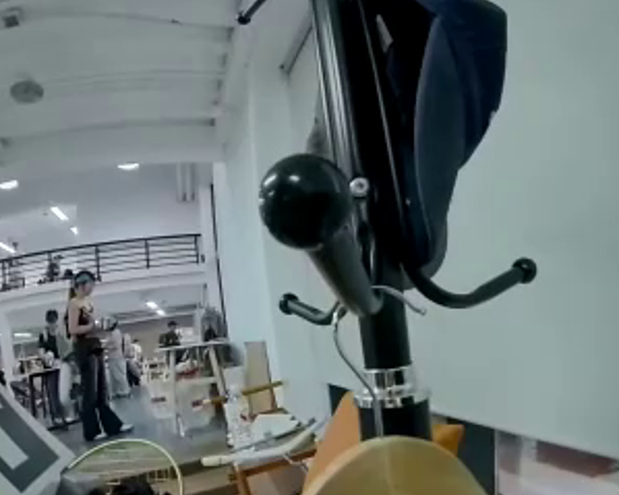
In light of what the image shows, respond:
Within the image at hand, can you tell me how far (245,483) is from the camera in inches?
25.85

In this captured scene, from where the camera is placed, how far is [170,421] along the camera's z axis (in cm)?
270.2

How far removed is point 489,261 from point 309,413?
1.23 meters

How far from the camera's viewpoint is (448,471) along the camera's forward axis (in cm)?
10.9

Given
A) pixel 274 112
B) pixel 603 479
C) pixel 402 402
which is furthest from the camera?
pixel 274 112

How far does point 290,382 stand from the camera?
1.46 metres

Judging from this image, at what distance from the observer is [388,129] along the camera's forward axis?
213mm

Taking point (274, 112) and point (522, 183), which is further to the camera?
point (274, 112)

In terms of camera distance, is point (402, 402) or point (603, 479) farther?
point (603, 479)

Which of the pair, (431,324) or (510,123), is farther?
(431,324)

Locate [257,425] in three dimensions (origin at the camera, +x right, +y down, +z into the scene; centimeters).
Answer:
(-19.3, 57.9, 93.5)

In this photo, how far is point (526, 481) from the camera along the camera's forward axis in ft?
2.03

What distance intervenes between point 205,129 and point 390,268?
10.118 feet

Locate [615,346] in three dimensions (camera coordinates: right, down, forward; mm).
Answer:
(462, 113, 327)

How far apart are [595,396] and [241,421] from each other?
0.95 meters

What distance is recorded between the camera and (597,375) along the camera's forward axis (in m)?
0.34

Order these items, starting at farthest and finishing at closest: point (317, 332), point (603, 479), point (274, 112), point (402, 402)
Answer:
1. point (274, 112)
2. point (317, 332)
3. point (603, 479)
4. point (402, 402)

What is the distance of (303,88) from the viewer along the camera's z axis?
172.2 cm

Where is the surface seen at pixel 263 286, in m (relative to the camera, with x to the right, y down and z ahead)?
(-0.237, 0.196, 1.641)

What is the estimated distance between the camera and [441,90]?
16.1 cm

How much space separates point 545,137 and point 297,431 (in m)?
1.05

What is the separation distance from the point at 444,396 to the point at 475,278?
0.31m

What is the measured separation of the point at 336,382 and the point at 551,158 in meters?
1.19
